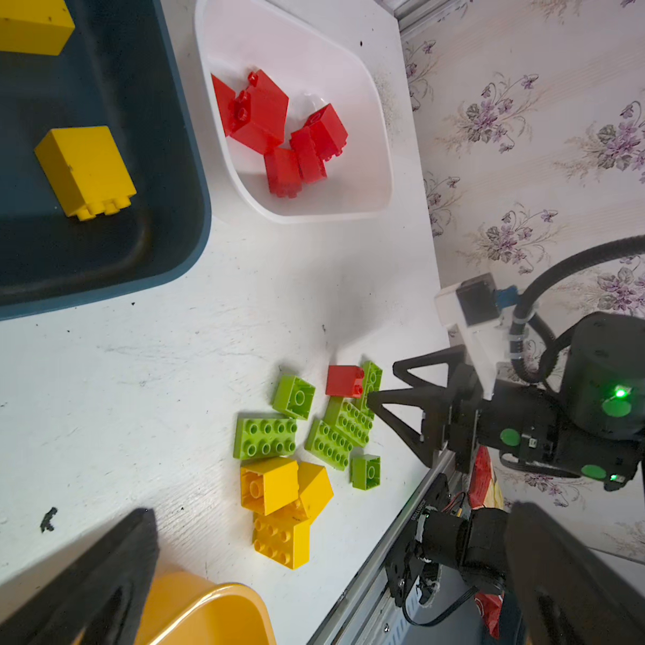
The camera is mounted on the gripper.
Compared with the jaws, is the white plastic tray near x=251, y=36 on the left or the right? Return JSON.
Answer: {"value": "left"}
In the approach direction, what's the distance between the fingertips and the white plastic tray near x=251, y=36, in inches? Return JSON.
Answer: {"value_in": 12.6}
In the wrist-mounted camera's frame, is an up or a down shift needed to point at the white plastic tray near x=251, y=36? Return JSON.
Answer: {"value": "up"}
